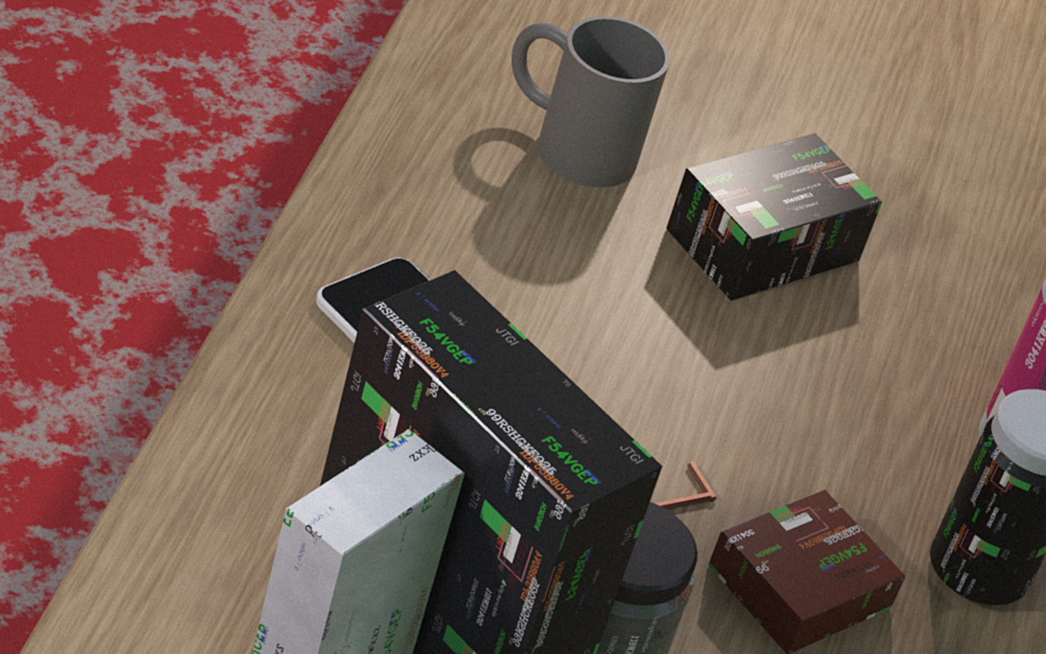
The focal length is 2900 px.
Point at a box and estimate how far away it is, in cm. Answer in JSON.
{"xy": [772, 216], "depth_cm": 179.1}
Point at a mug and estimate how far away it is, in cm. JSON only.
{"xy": [596, 96], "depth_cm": 181.0}
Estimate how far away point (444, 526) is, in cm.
142.1
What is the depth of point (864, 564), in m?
1.619
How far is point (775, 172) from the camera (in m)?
1.823
